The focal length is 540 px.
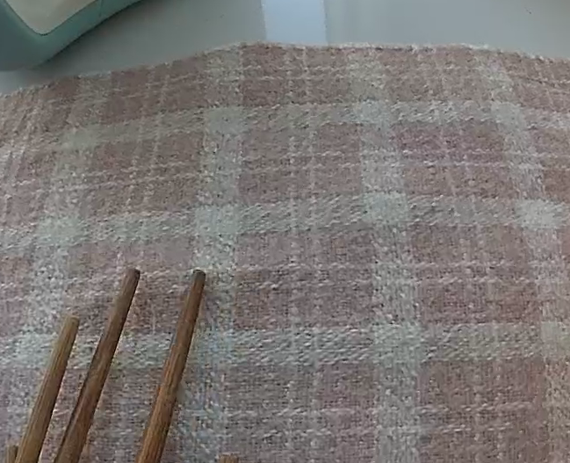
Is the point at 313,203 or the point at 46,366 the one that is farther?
the point at 313,203

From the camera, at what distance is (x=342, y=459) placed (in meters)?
0.12

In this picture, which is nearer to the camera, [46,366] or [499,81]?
[46,366]

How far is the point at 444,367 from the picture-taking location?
0.13 metres

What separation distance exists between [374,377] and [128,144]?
0.340ft

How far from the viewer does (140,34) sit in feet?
0.67

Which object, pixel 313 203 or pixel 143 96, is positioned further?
pixel 143 96

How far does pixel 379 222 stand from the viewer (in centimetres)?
15.0

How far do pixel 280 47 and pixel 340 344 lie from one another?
108 mm

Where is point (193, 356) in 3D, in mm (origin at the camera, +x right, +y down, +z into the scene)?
(-23, 31, 132)

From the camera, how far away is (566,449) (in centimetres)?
11.8

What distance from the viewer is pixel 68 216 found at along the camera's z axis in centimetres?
15.6

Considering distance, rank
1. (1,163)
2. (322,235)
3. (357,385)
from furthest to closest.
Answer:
1. (1,163)
2. (322,235)
3. (357,385)

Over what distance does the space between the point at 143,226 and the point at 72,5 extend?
0.318 ft

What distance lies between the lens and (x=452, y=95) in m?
0.17

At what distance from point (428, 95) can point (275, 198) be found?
0.07 meters

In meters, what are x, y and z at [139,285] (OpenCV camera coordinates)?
(-0.039, 0.014, 0.142)

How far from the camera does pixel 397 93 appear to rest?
17.5cm

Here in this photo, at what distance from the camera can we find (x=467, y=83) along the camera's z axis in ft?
0.58

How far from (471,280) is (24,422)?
126 mm

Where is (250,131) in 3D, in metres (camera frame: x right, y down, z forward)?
(-0.009, -0.031, 0.169)

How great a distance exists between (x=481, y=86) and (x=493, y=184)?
0.137 ft

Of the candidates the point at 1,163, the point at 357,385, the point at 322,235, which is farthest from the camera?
the point at 1,163
